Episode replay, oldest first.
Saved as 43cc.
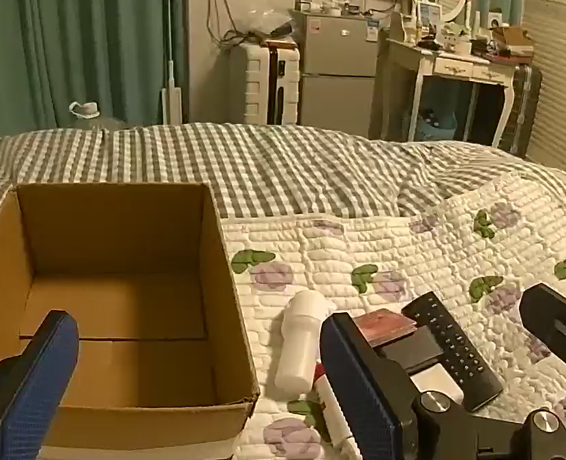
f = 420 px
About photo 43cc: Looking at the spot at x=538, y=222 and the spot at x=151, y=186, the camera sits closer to the spot at x=151, y=186.
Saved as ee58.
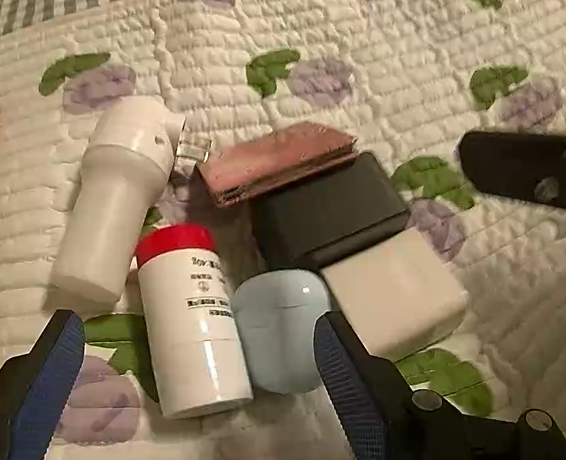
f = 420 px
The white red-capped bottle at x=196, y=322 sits 150 mm from the camera.
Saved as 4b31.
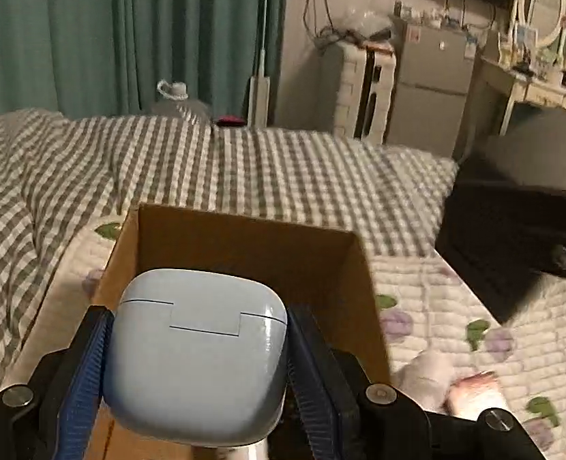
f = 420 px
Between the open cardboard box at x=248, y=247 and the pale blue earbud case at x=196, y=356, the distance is 245 mm.
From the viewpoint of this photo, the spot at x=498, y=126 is 1987 mm away.
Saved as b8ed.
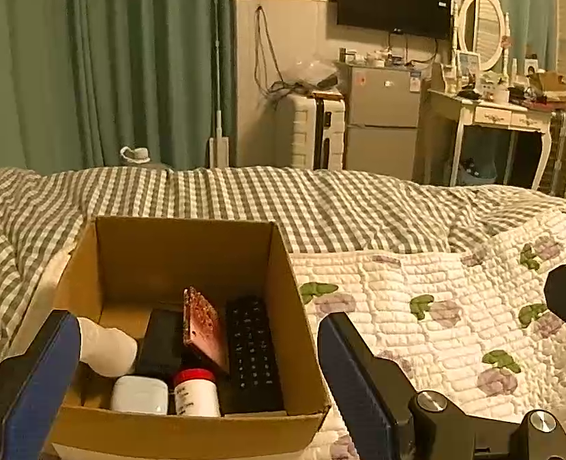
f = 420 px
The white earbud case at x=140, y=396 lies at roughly 309 mm from the camera.
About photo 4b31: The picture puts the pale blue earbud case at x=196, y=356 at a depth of 96 mm.
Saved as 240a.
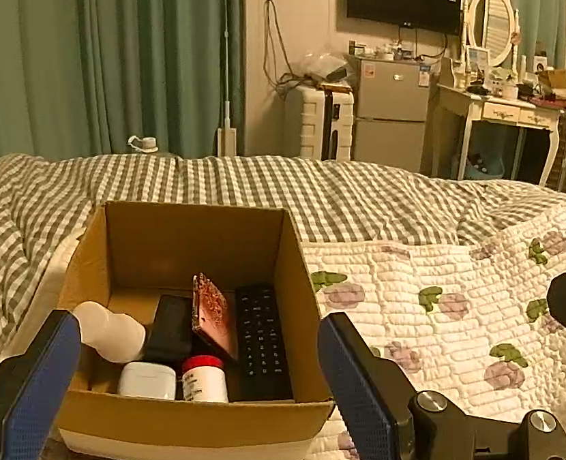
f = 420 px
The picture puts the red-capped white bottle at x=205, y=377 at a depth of 312 mm.
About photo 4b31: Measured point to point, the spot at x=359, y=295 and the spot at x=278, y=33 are 2066 mm apart.
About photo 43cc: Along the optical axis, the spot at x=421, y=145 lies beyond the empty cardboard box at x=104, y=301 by 431 mm.
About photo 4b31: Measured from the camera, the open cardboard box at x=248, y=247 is 340 mm away.
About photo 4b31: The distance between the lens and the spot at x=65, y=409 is 68 mm.
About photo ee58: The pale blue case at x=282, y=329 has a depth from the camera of 155 mm.
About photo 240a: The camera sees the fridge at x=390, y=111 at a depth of 2016 mm.
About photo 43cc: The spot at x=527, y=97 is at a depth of 2195 mm.
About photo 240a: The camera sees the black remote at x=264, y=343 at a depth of 375 mm.
